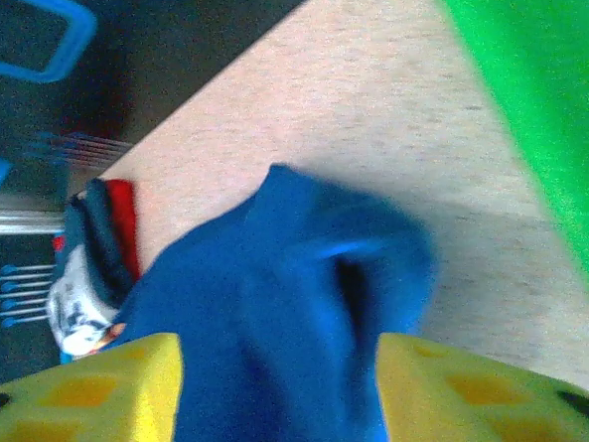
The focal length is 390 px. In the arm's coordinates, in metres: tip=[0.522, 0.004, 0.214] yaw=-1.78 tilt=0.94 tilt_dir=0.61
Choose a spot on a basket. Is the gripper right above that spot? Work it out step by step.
Basket: pixel (519, 75)
Spot straight below the gripper: (509, 292)
Offset right in the picture ≈ 0.036 m
Offset up in the picture ≈ 0.088 m
Picture right, in the arm's axes = (cos(yaw), sin(yaw)) = (cos(-1.78), sin(-1.78)) = (-0.208, -0.978)
Picture up, in the arm's axes = (-sin(yaw), cos(yaw)) = (0.978, -0.208)
Move = offset right × picture right + offset up × picture up = 0.036 × (-0.208, -0.978) + 0.088 × (0.978, -0.208) = (0.079, -0.054) m
Goal = tip + move = (0.522, 0.004) + (0.079, -0.054) = (0.601, -0.050) m
Distance to move = √(0.079² + (-0.054)²) = 0.096 m
Lined up (within 0.02 m)? 0.096 ≥ 0.02, so no
